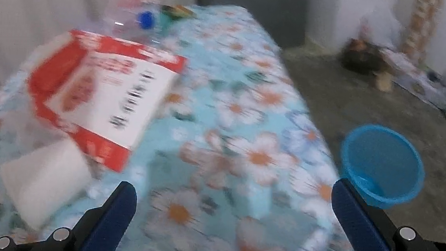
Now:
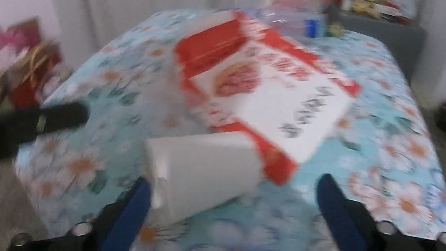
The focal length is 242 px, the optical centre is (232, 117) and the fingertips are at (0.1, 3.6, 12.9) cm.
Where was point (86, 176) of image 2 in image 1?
out of view
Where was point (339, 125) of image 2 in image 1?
[169, 102]
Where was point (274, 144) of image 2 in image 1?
[106, 139]
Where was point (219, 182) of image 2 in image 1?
[57, 186]
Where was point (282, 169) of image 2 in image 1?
[117, 159]
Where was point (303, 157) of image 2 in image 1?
[131, 143]
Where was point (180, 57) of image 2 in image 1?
[33, 89]
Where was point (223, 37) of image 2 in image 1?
[67, 57]
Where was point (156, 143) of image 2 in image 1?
[6, 169]
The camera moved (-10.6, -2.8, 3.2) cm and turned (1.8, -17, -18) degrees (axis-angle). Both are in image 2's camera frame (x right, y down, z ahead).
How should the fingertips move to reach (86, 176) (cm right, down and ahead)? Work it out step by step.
Same point in image 1: out of view, so can't triangulate
Depth: about 21.7 cm
Right of the camera: about -15.6 cm
Down from the camera: about 6.2 cm
From the fingertips = (right, down, depth) - fingertips = (-15.6, 6.2, 21.7) - (0.1, 3.6, 12.9) = (-15.7, 2.6, 8.8) cm
Between the fingers? no
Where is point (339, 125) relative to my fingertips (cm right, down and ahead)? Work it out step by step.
Same point in image 1: (169, 102)
Lens distortion: too large to triangulate
Depth: about 27.3 cm
Right of the camera: about 12.9 cm
Down from the camera: about 1.0 cm
From the fingertips = (right, down, depth) - fingertips = (12.9, 1.0, 27.3) - (0.1, 3.6, 12.9) = (12.8, -2.6, 14.4) cm
Between the fingers? no
